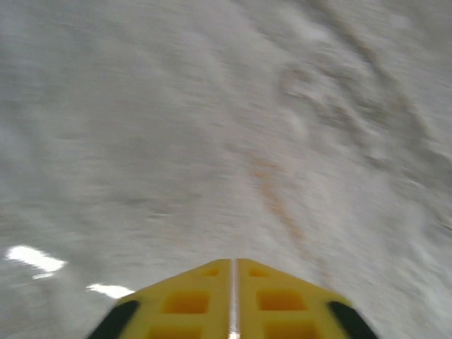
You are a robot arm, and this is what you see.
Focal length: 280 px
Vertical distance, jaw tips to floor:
7.4 cm
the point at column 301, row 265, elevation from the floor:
0.0 cm
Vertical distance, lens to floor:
16.1 cm
